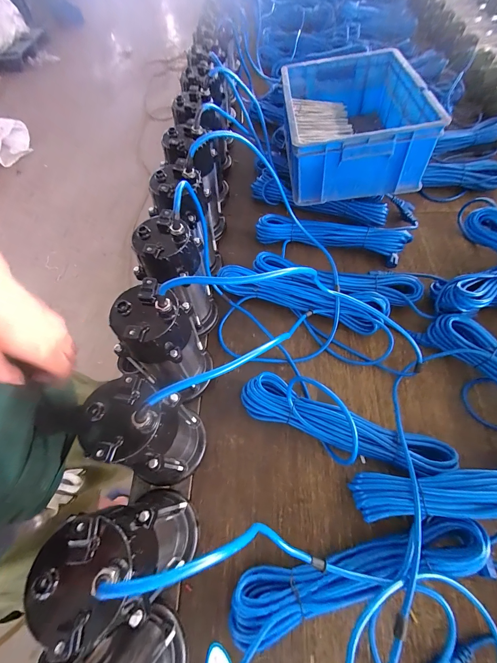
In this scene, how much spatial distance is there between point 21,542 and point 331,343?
575 mm

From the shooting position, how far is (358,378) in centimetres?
54.6

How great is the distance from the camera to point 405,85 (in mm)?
677

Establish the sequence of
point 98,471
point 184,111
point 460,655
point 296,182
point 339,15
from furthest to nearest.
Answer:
point 339,15 > point 296,182 > point 184,111 > point 98,471 > point 460,655

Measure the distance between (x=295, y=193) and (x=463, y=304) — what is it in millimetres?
444

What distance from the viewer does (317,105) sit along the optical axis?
0.811 m

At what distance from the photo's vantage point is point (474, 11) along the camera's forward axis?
4.341 ft

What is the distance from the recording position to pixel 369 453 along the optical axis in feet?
1.512

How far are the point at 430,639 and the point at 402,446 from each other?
237mm

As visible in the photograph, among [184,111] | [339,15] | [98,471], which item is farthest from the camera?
[339,15]

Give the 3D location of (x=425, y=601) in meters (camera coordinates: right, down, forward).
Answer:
(0.247, 0.376, 0.404)

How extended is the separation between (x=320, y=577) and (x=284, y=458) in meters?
0.157

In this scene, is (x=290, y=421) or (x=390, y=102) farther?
(x=390, y=102)

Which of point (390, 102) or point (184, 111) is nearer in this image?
point (184, 111)

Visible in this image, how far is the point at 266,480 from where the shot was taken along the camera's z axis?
1.571ft

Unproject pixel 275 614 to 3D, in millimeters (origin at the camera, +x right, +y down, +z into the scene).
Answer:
(34, 350, 361)

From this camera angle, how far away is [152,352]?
38.5 cm

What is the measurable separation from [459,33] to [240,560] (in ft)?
6.560

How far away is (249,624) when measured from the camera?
0.360 meters

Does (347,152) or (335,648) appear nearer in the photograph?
(335,648)

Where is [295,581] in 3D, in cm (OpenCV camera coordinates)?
(6.2, 32.7, 38.0)

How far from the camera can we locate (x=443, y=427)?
0.516 meters

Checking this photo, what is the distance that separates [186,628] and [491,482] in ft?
1.499
